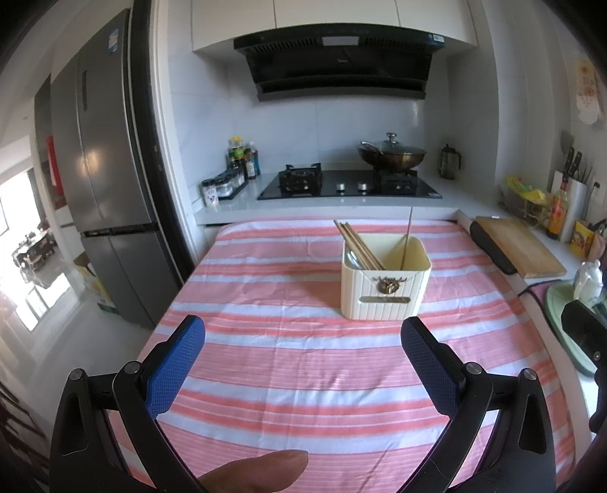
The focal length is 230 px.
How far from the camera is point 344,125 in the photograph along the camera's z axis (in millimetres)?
1142

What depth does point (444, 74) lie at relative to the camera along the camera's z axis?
0.86m

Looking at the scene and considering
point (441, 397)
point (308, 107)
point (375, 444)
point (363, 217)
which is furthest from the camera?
point (308, 107)

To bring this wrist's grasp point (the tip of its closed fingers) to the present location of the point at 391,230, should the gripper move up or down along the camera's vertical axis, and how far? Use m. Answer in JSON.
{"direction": "up", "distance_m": 0.102}

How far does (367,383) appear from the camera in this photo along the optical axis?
323 mm

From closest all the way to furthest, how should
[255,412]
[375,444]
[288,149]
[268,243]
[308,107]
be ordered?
[375,444] < [255,412] < [268,243] < [308,107] < [288,149]

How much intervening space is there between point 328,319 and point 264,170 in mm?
1104

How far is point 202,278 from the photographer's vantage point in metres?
0.60

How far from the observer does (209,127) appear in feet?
3.09

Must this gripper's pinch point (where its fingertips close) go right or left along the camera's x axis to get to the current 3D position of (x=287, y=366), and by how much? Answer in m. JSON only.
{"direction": "left", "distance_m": 0.024}

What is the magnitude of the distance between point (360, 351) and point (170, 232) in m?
0.85

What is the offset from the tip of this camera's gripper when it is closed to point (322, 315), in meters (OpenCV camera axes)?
(0.042, 0.096, 0.331)

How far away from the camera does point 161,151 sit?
0.68 metres

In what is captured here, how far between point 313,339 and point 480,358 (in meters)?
0.33

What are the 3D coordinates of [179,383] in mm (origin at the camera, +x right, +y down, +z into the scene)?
(-52, 56, 78)

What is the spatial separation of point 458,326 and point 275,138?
1.25 m

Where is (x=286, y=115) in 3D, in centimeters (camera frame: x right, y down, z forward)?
(-8.5, -75.5, 114.4)

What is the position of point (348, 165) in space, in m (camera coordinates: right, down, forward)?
(0.269, -0.488, 1.256)

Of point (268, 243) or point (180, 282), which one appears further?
point (180, 282)

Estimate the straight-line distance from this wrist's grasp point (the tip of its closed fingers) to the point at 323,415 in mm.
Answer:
262

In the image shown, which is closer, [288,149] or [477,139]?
[477,139]

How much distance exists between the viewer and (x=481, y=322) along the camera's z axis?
371 millimetres

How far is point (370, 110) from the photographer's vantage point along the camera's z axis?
1.08m

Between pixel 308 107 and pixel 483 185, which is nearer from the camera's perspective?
pixel 483 185

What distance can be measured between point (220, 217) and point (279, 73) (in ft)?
2.51

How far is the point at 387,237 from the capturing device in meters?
0.47

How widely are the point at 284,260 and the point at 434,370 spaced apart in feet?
1.89
